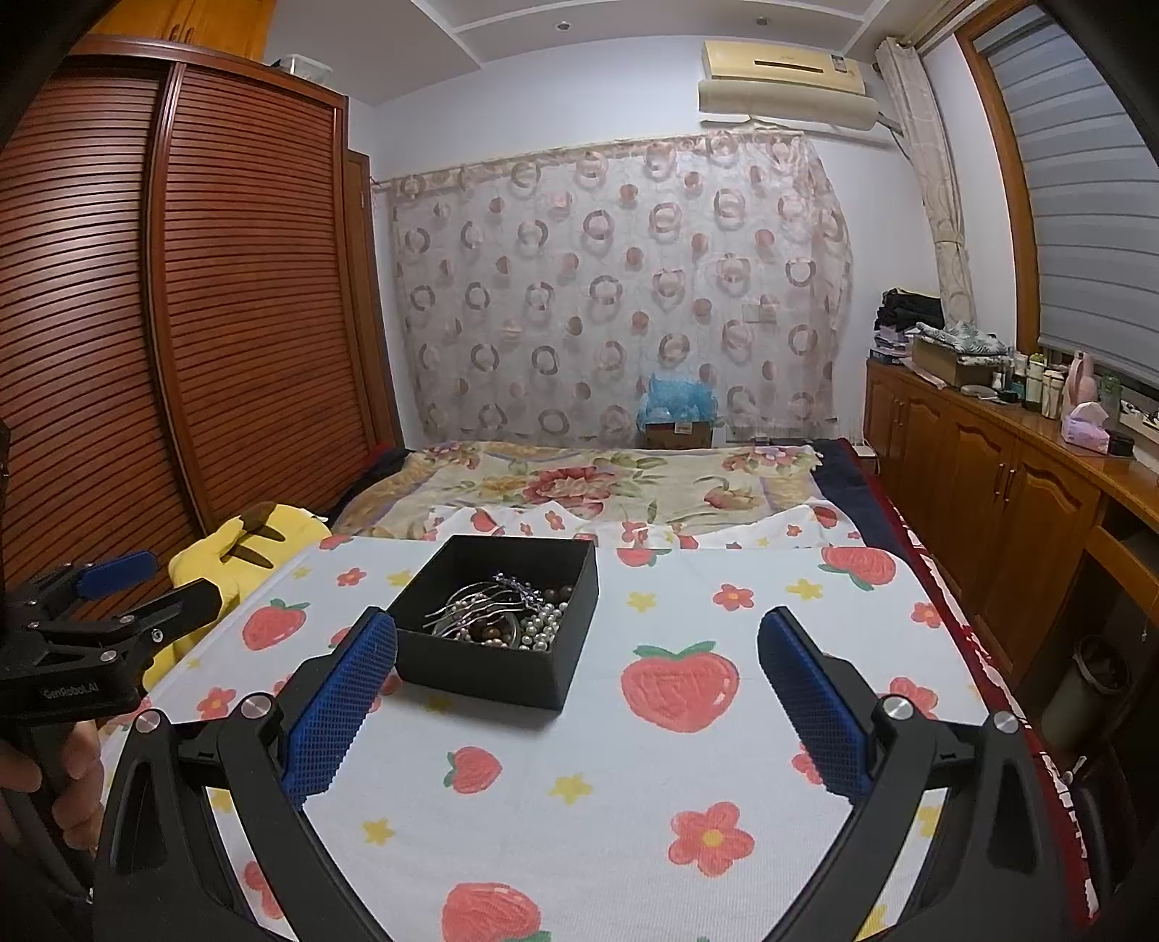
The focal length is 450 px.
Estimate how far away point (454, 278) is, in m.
2.061
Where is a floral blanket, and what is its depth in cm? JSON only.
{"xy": [710, 488], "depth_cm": 121.2}
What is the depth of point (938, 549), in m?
1.241
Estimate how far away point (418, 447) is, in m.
2.471
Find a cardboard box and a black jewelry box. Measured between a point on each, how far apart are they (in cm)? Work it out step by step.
Cardboard box: at (670, 436), depth ≈ 195.1 cm
Black jewelry box: at (529, 678), depth ≈ 25.5 cm
Gap in the image plane ≈ 56.5 cm
Depth gap = 195.1 - 25.5 = 169.6 cm
Total distance = √(gap in the image plane² + depth gap²) = √(56.5² + 169.6²) = 178.8 cm
